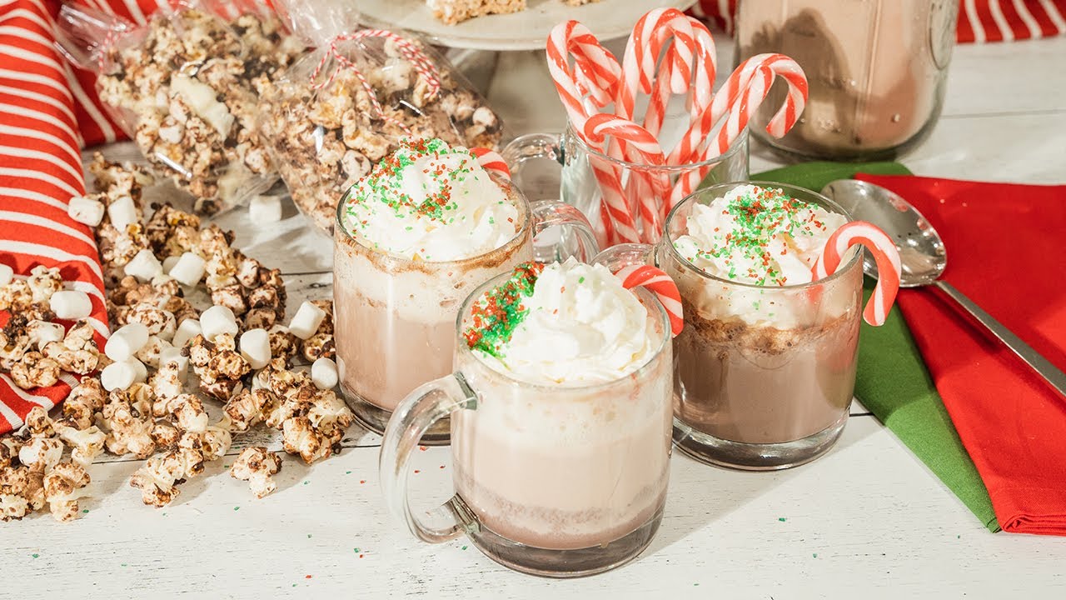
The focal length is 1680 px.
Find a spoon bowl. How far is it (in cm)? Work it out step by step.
Position in the image: (898, 227)
Opposite edges: (838, 179), (940, 274)
Size in pixels = sqrt((940 - 838)^2 + (274 - 179)^2) = 139 px
Real size: about 6.7 cm
Distance = focal length * real size / size in pixels = 1680 * 6.7 / 139 = 81.0 cm
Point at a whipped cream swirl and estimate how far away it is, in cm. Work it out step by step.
Position in the image: (564, 327)
Opposite edges: (475, 325), (660, 333)
Size in pixels = sqrt((660 - 475)^2 + (333 - 325)^2) = 185 px
Real size: about 6.8 cm
Distance = focal length * real size / size in pixels = 1680 * 6.8 / 185 = 61.8 cm
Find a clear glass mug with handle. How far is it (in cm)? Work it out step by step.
Position in the image: (543, 459)
Opposite edges: (381, 467), (669, 452)
Size in pixels = sqrt((669 - 381)^2 + (467 - 452)^2) = 288 px
Real size: about 10.7 cm
Distance = focal length * real size / size in pixels = 1680 * 10.7 / 288 = 62.4 cm
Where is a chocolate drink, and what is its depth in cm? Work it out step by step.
Position in the image: (764, 378)
Opposite edges: (676, 384), (853, 374)
Size in pixels = sqrt((853 - 676)^2 + (384 - 374)^2) = 177 px
Real size: about 7.1 cm
Distance = focal length * real size / size in pixels = 1680 * 7.1 / 177 = 67.4 cm
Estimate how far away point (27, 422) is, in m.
0.714
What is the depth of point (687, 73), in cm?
77.6
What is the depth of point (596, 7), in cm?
87.5
